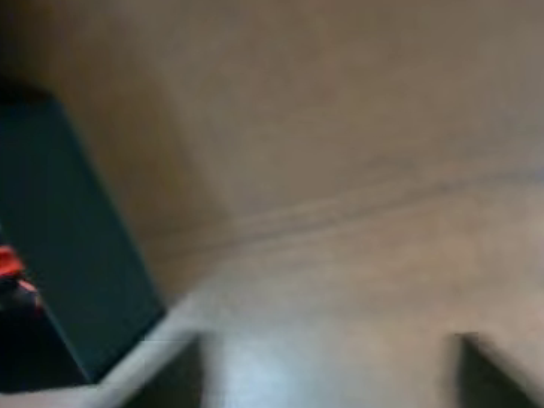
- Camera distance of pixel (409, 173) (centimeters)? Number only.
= 27.2
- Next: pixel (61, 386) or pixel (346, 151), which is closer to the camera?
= pixel (346, 151)
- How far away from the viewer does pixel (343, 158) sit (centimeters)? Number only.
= 28.5
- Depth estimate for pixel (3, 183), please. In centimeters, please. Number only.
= 30.7
